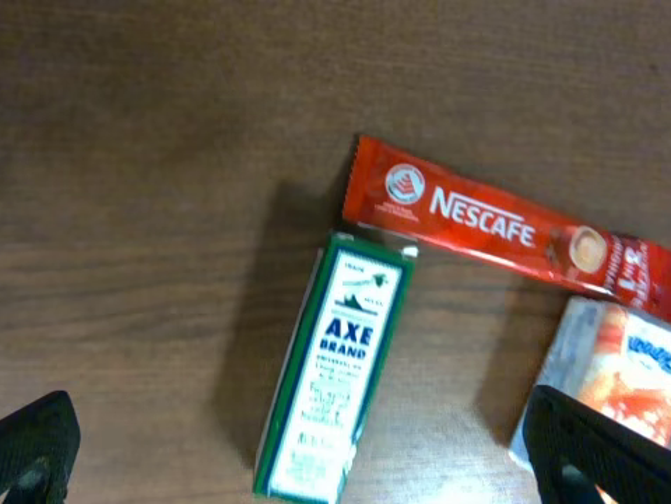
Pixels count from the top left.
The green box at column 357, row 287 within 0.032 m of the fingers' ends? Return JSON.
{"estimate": false}

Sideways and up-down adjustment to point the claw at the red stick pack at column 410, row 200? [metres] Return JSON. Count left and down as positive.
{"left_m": -0.041, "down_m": -0.013}

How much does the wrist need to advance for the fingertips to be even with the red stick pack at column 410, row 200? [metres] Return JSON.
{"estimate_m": 0.095}

